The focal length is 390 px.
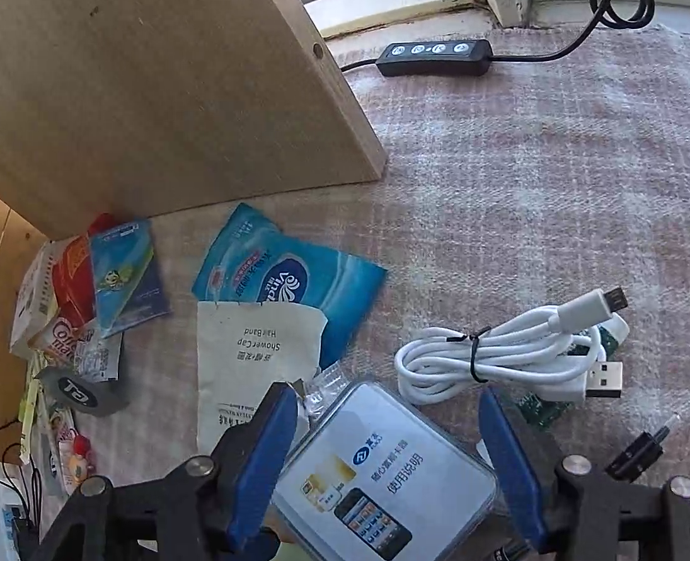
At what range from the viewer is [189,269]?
0.252 metres

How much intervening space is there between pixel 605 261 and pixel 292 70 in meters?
0.146

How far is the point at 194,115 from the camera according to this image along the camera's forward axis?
177 millimetres

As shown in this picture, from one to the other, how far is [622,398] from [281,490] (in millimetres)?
132

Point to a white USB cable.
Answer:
(512,355)

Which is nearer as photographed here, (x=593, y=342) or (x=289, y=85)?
(x=593, y=342)

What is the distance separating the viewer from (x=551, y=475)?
6.7 cm

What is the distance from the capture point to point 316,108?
0.157 metres

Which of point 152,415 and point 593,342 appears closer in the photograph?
point 593,342

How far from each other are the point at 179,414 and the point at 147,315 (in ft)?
0.232

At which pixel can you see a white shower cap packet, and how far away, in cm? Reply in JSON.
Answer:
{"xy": [254, 361], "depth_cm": 17.8}

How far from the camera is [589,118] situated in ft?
0.471

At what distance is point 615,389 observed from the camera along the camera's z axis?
0.096m

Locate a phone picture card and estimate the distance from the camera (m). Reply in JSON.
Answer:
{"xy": [386, 490], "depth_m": 0.116}

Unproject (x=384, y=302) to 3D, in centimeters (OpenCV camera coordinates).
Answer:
(1.7, 1.0, 17.2)

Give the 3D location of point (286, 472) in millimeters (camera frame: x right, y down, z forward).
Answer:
(-23, 72, 133)

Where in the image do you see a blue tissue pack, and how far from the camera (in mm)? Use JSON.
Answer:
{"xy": [285, 272], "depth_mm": 199}

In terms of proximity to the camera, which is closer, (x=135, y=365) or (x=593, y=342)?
(x=593, y=342)

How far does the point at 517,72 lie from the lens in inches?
6.67

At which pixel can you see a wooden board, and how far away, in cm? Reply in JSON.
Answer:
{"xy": [134, 58], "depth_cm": 14.6}

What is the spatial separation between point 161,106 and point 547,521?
228mm

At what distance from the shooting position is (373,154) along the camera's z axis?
181 millimetres
